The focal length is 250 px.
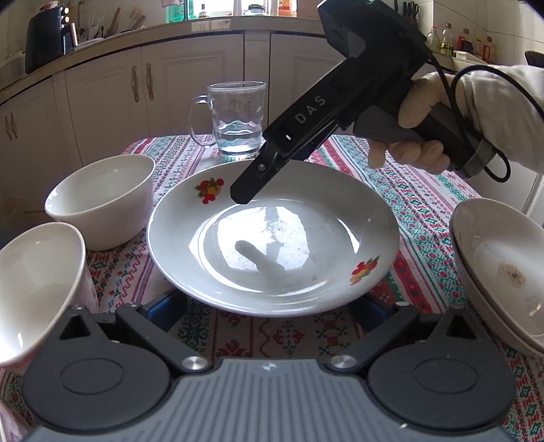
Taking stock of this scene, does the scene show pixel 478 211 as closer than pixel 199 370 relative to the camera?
No

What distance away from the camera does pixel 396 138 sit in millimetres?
161

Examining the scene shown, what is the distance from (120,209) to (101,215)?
0.02 metres

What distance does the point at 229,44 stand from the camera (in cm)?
66.8

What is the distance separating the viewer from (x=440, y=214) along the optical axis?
236mm

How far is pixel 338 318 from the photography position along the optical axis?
0.14 meters

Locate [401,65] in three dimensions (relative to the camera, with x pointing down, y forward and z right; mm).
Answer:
(-108, 125, 87)

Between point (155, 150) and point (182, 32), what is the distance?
1.888ft

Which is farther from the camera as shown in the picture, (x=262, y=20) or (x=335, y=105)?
(x=262, y=20)

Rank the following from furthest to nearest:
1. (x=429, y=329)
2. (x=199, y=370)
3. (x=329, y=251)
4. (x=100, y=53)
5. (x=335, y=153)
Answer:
1. (x=100, y=53)
2. (x=335, y=153)
3. (x=329, y=251)
4. (x=429, y=329)
5. (x=199, y=370)

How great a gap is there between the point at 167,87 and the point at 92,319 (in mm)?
905

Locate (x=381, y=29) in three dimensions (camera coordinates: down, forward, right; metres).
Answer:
(-0.129, 0.113, 0.073)

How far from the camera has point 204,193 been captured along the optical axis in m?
0.22

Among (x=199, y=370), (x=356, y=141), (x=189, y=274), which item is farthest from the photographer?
(x=356, y=141)

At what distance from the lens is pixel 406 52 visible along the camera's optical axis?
0.377ft

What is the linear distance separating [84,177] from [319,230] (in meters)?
0.23

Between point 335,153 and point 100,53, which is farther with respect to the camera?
point 100,53

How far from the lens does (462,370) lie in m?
0.04

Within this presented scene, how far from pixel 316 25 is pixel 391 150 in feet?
2.41

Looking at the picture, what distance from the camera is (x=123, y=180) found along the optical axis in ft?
0.71

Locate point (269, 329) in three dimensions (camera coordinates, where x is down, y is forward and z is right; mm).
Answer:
(58, 139, 0)

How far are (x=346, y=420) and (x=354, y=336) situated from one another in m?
0.10

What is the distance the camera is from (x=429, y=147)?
153 millimetres
